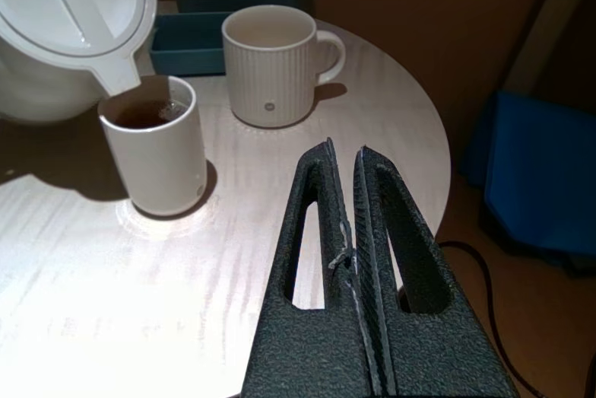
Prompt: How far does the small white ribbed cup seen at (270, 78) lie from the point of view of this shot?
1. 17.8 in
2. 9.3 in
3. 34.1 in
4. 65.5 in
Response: 1. 17.8 in

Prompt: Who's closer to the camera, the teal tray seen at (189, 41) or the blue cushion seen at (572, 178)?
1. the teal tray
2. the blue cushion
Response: 1. the teal tray

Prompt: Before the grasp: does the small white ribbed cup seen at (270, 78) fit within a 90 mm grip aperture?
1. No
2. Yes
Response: 1. No

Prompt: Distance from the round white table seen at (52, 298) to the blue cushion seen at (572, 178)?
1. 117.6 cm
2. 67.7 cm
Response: 2. 67.7 cm

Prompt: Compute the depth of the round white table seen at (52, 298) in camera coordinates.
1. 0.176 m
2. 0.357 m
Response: 2. 0.357 m

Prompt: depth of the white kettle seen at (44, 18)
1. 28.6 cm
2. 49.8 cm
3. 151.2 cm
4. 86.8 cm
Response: 1. 28.6 cm

